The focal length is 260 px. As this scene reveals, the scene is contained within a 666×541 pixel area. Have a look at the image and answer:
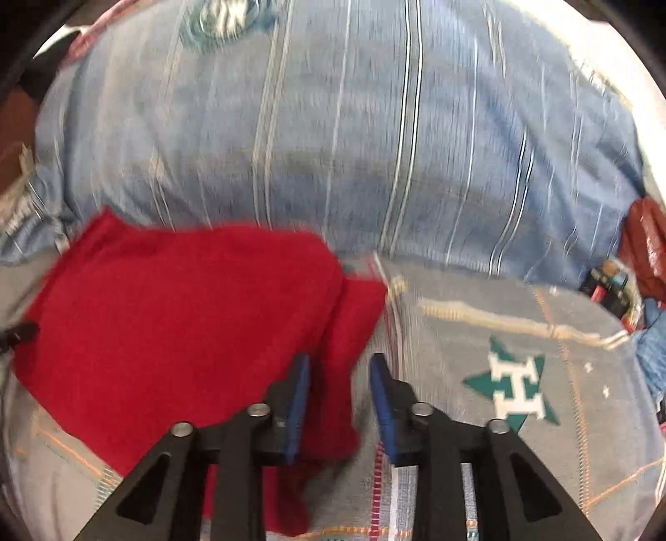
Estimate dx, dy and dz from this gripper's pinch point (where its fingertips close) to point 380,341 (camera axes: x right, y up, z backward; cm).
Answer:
(3.1, 0.0, -4.3)

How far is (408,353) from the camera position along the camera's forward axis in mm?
162

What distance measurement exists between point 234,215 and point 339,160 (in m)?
0.143

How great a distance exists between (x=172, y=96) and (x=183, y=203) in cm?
16.1

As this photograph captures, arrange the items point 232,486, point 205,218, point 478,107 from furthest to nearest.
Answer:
point 205,218 → point 478,107 → point 232,486

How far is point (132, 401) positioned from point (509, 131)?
41.5 cm

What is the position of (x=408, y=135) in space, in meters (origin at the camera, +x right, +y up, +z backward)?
(0.080, 0.161, -0.229)

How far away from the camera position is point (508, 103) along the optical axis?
0.635 feet

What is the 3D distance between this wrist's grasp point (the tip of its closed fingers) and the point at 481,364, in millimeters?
114

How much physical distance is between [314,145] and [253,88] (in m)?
0.113

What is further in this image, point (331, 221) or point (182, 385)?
point (331, 221)

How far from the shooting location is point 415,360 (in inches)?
6.20

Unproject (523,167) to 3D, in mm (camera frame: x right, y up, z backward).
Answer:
(224, 143, -217)

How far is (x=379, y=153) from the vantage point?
0.239 m

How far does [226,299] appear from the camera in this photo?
0.160 meters

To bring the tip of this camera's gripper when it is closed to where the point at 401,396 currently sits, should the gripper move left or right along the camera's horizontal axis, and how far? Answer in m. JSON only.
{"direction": "right", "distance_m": 0.022}

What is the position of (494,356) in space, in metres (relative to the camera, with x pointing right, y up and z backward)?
(0.127, -0.054, -0.168)

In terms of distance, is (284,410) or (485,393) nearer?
(284,410)

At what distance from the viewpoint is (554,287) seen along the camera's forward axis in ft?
0.845

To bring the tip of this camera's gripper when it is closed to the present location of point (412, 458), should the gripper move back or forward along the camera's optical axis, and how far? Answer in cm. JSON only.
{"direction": "back", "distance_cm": 7.0}

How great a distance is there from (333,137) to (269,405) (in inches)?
10.11

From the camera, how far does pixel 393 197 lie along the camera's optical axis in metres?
0.257

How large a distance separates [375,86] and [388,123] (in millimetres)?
51

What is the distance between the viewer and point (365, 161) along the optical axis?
24.4 cm

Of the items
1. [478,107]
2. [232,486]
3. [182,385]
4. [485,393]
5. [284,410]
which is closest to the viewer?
[232,486]

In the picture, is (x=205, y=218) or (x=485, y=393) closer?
(x=485, y=393)

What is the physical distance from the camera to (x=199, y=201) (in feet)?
0.924
